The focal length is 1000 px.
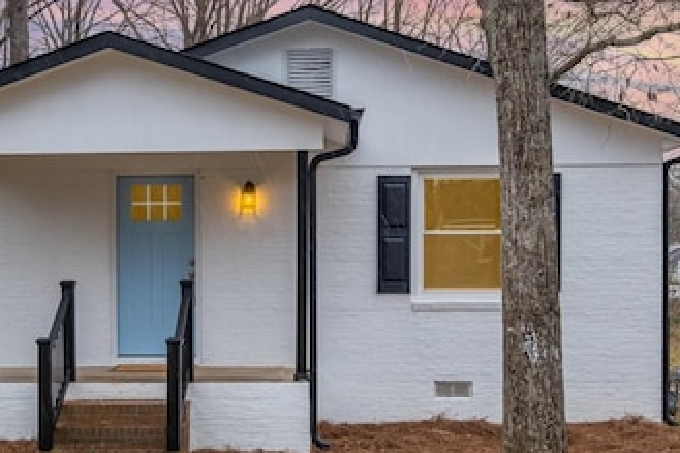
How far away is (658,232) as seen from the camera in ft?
33.3

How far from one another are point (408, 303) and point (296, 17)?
3.05m

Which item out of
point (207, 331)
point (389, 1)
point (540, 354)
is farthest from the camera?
point (389, 1)

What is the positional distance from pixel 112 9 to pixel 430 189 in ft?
50.1

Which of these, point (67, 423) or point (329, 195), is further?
point (329, 195)

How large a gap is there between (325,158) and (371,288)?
159cm

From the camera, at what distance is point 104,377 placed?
882 cm

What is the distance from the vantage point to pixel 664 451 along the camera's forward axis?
8.86m

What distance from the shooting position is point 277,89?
8.41m

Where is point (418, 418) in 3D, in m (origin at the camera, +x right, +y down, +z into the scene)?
(0.77, 1.91, 9.99)

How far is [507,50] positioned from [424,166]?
3.85m

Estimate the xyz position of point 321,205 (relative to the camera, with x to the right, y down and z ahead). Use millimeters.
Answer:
(-191, -206, 10029)

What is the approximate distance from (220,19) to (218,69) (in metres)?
14.4

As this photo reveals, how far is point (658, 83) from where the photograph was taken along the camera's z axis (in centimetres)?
771

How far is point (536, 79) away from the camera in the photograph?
626 cm

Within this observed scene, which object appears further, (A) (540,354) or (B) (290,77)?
(B) (290,77)

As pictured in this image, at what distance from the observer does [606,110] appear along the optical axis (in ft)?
32.6

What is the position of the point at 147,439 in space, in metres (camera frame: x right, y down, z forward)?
(-1.56, 1.73, 8.02)

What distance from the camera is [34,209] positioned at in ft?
32.3

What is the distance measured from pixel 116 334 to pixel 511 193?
4.99 metres

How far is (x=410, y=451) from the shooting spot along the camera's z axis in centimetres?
875

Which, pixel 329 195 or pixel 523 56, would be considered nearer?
pixel 523 56

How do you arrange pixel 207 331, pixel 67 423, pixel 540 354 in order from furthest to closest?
1. pixel 207 331
2. pixel 67 423
3. pixel 540 354
